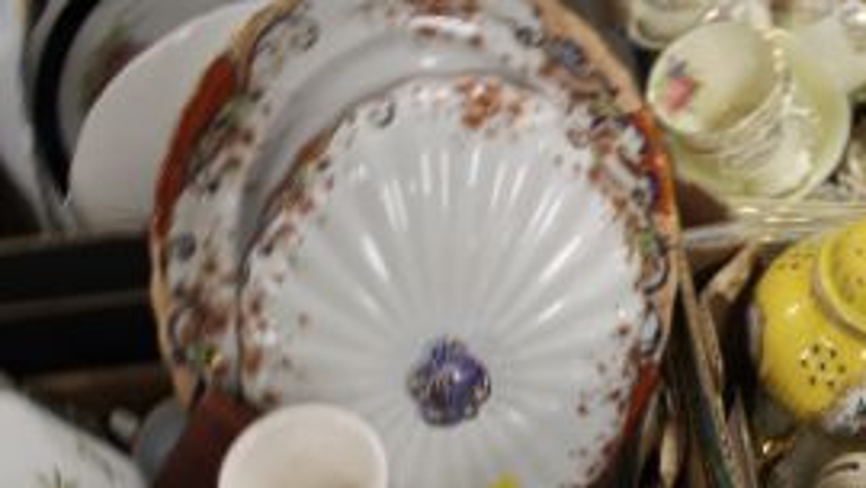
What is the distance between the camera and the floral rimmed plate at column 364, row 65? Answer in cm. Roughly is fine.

79

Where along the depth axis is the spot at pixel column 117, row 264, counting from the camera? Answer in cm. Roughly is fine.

83

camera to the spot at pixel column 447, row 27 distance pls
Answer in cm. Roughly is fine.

80

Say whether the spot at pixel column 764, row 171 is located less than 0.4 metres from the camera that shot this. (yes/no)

No

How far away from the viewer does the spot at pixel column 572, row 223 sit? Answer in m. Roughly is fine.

0.80

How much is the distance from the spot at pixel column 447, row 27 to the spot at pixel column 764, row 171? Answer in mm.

238

